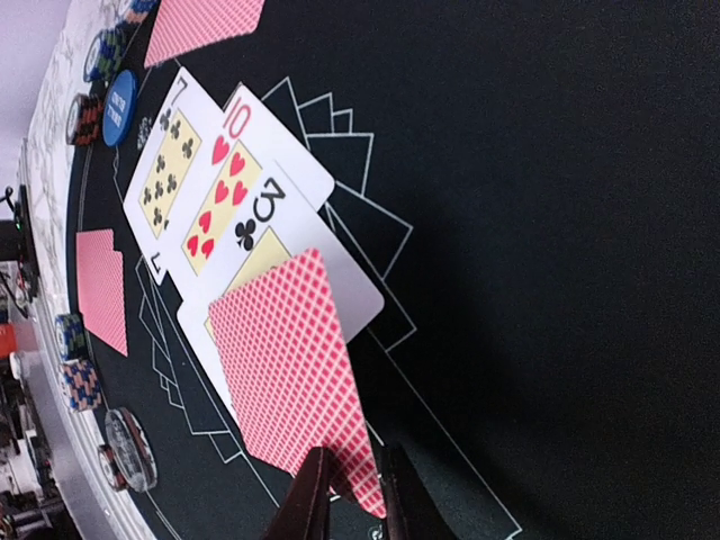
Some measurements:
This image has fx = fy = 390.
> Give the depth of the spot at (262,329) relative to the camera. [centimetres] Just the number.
10.6
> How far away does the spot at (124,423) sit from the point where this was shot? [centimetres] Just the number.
20.4
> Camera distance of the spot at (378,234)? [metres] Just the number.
0.105
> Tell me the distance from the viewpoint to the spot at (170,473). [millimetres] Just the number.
188
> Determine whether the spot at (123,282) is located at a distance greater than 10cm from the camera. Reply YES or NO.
YES.
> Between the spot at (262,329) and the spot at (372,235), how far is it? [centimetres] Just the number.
4.0
